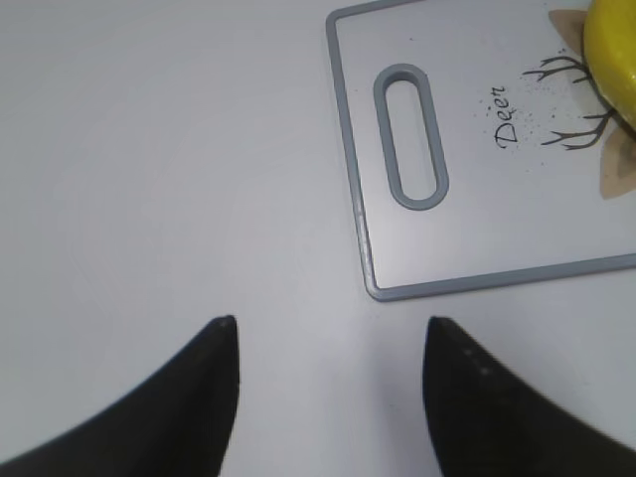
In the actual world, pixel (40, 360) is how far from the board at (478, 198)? about 34.0 cm
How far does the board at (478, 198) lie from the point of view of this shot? about 33.6 cm
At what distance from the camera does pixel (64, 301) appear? about 37.4 cm
